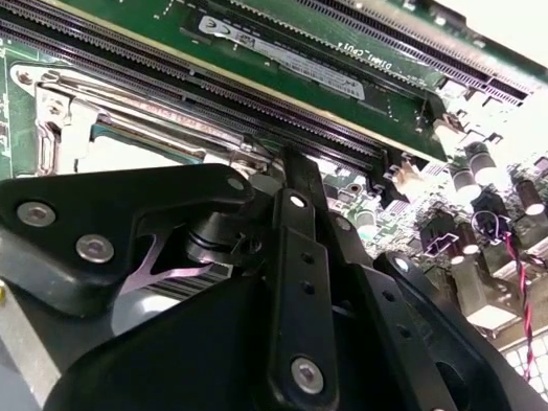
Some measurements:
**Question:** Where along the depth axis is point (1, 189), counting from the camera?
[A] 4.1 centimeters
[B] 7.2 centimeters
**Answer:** B

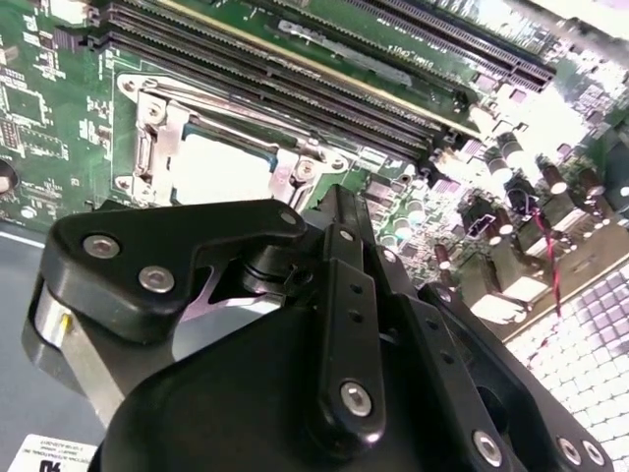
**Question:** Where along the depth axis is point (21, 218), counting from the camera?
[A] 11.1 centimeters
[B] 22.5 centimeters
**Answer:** B

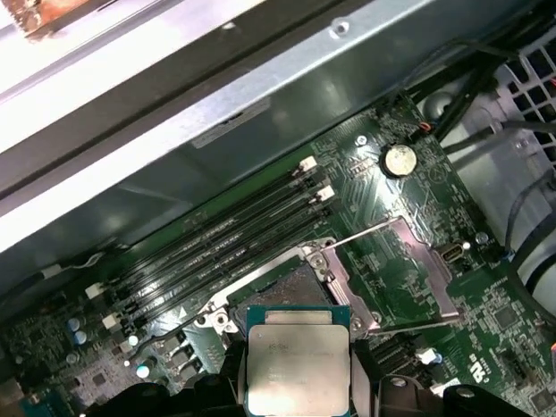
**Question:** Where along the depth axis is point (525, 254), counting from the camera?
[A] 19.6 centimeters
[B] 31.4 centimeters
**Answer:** A

